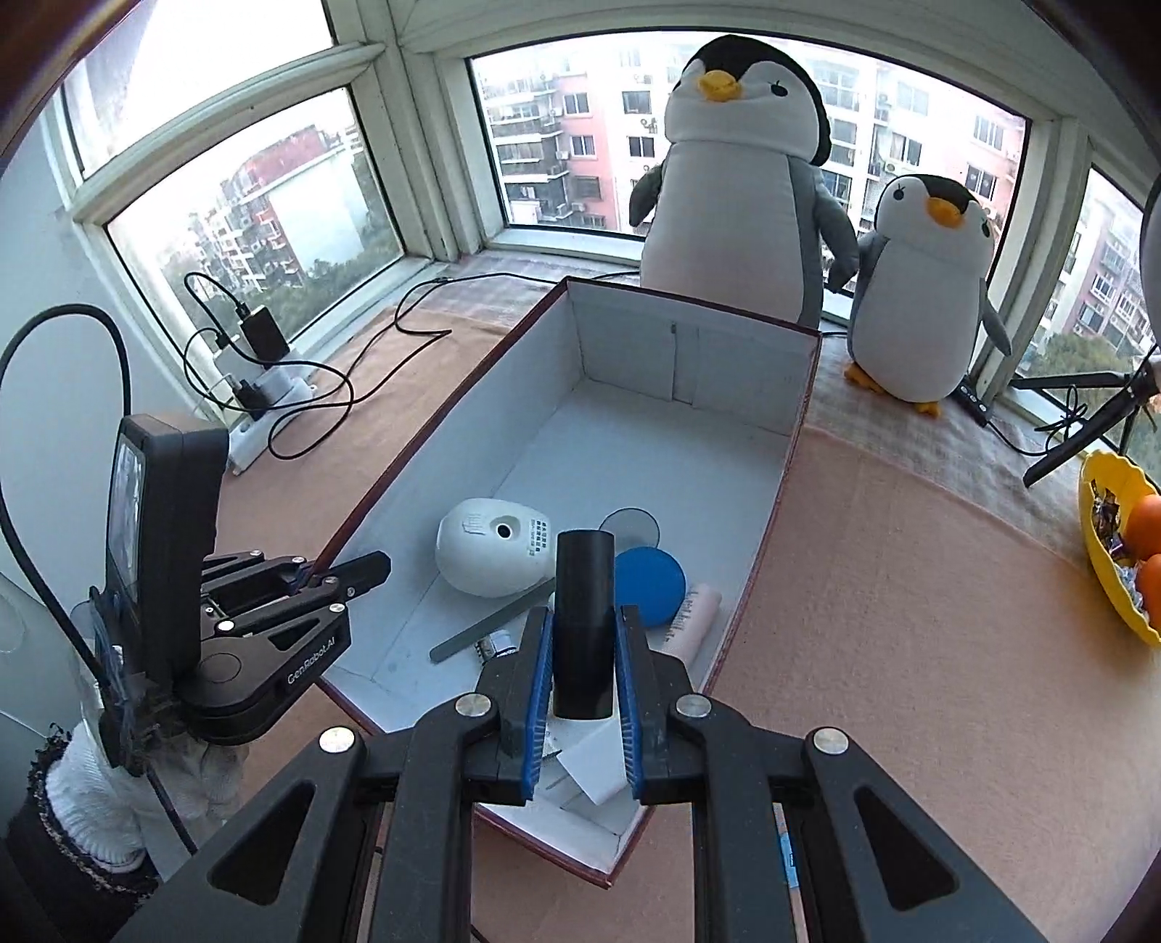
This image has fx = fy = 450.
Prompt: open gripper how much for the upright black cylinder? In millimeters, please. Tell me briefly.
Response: Approximately 16 millimeters.

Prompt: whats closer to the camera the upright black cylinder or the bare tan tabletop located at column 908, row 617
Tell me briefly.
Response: The upright black cylinder is the nearer one.

